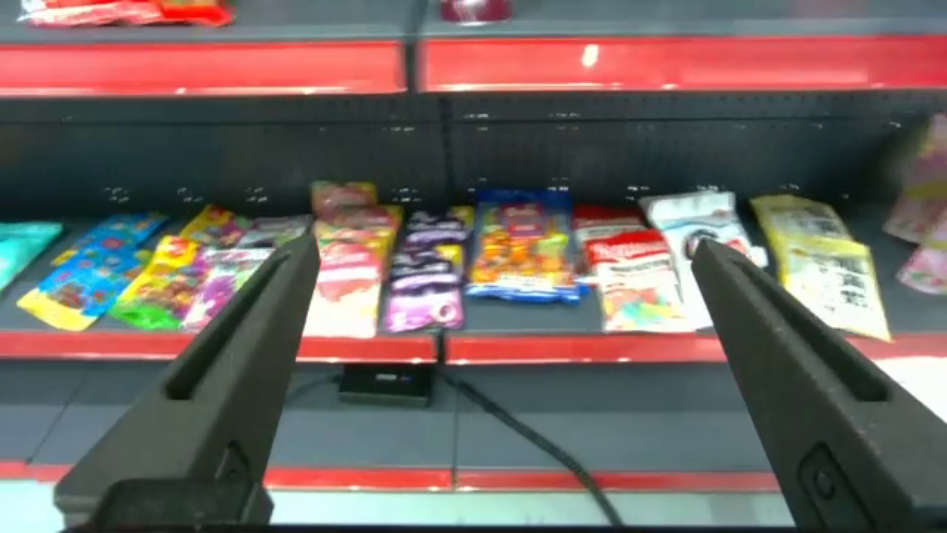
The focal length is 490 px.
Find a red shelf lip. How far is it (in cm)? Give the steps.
Position in the image: (567, 64)
Edges: (682, 37), (683, 89)
Size in pixels = sqrt((683 - 682)^2 + (89 - 37)^2) = 52 px
Actual size ≈ 3.9 cm
Depth = focal length * actual size / size in pixels = 490 * 3.9 / 52 = 36.8 cm
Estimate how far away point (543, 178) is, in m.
0.83
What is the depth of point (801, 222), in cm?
80.5
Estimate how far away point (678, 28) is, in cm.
38.2
